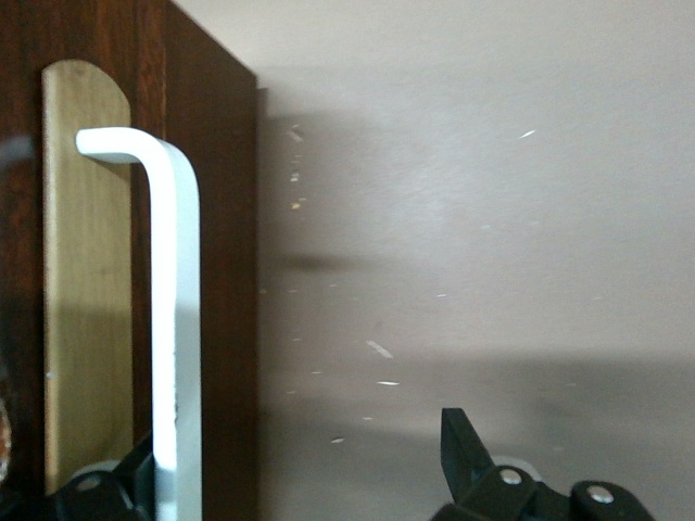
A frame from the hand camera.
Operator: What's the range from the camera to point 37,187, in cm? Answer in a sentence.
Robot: The distance between the camera and point 37,187 comes out to 11.7 cm.
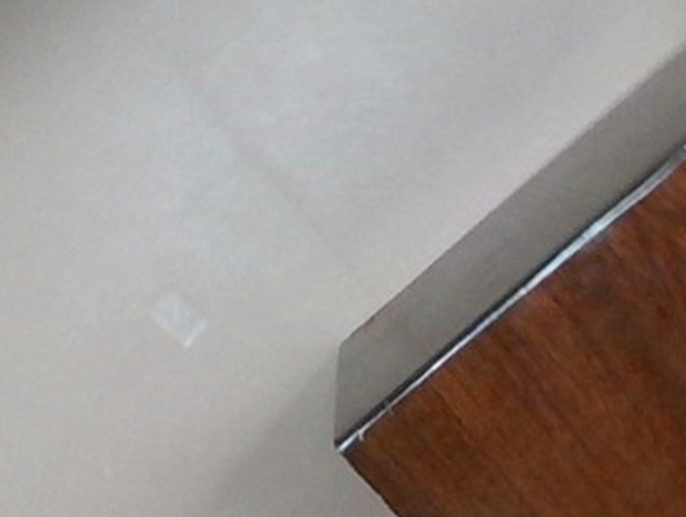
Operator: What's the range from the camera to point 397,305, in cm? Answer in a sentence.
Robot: The distance between the camera and point 397,305 comes out to 52.5 cm.
